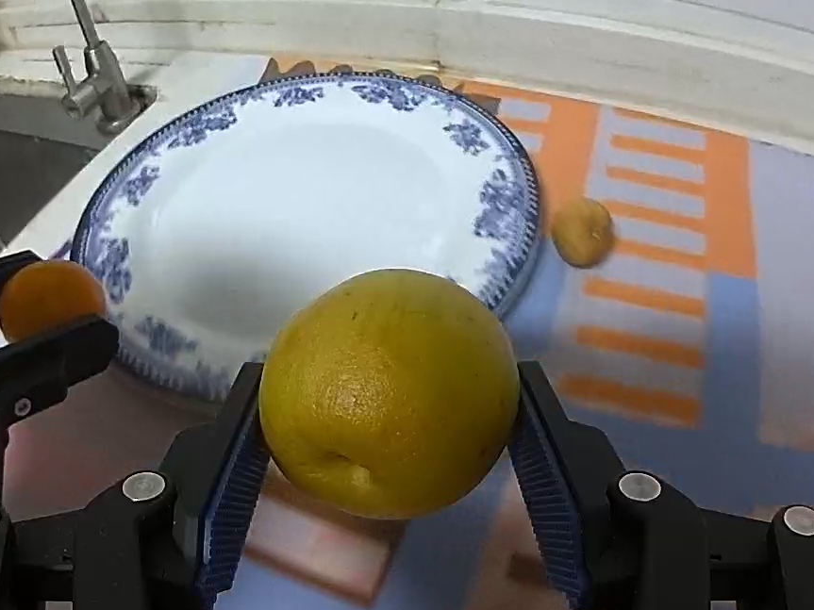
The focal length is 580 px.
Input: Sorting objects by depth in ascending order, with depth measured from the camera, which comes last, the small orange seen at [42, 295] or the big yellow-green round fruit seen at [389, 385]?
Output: the small orange
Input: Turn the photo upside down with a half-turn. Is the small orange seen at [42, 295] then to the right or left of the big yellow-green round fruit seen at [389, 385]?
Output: right
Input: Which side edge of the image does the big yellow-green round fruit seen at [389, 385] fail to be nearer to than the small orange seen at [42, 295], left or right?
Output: left
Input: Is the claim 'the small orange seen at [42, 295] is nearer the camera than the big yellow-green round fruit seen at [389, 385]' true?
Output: no
